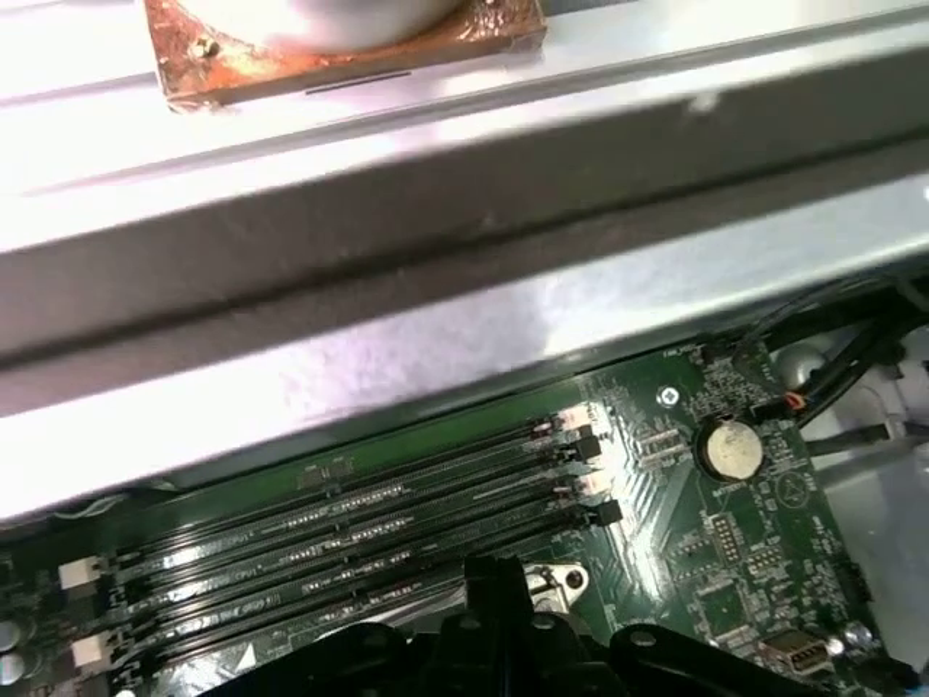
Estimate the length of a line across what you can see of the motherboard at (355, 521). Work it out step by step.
Real size ≈ 25.1 cm
Edge pixels: (45, 522), (833, 520)
Size in the image = √((833 − 45)² + (522 − 520)²) = 788 px
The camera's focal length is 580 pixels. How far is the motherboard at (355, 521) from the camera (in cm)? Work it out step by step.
Depth = focal length × real size ÷ size in the image = 580 × 25.1 ÷ 788 = 18.5 cm
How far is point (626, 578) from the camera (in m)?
0.188
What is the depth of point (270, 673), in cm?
8.7
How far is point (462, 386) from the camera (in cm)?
4.4
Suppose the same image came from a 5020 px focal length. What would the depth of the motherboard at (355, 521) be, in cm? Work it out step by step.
Depth = focal length × real size ÷ size in the image = 5020 × 25.1 ÷ 788 = 159.9 cm
